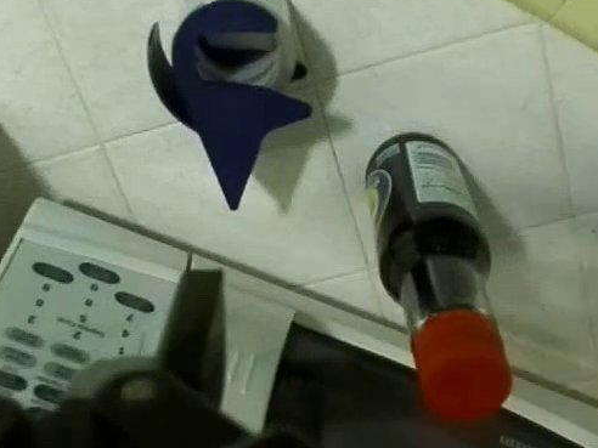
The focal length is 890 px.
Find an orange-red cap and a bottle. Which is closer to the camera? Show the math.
Orange-red cap: at (456, 342), depth ≈ 30.6 cm
Bottle: at (434, 251), depth ≈ 35.8 cm
Compare the depths: 30.6 < 35.8
Answer: orange-red cap
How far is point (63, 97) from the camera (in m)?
0.44
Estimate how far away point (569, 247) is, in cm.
48.5
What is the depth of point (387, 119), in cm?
44.9
